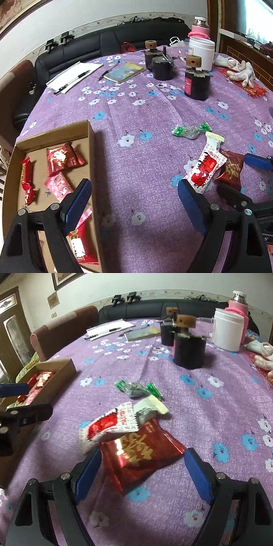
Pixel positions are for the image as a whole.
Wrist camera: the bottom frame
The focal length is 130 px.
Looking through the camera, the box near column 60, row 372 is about 21.3 cm away.
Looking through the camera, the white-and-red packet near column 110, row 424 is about 12.7 cm away.
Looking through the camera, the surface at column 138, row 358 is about 24.3 cm away.
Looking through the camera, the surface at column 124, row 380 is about 20.6 cm away.
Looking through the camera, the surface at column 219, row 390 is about 16.2 cm away.
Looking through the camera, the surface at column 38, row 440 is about 15.5 cm away.
